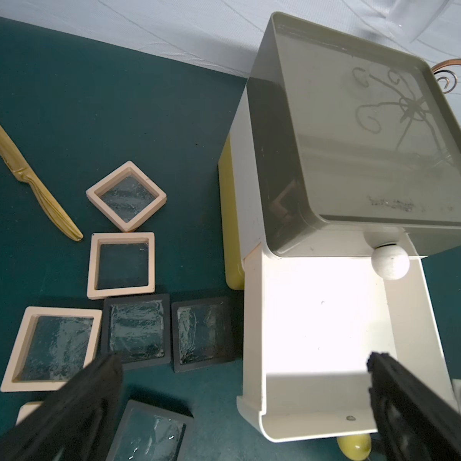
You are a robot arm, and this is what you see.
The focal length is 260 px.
Relative to my fingers, the drawer at (370, 131) is on my right.
Relative to my fingers, the brooch boxes at (121, 260) is on my left.
Relative to my fingers, the wooden knife at (27, 171) is on my left.
Relative to my fingers, the pulled-out white tier at (319, 319) is on my right.
Looking through the wrist camera, the vertical separation between the gripper's forward line and the drawer at (370, 131) is 55 mm up.
Measured along the approach axis, the fingertips are short of the wooden knife at (27, 171) by 249 mm.
Along where the gripper points, the separation between its tips and the pulled-out white tier at (319, 319) is 146 mm.
The approach-axis offset between the TCP and the brooch boxes at (121, 260) is 201 mm.
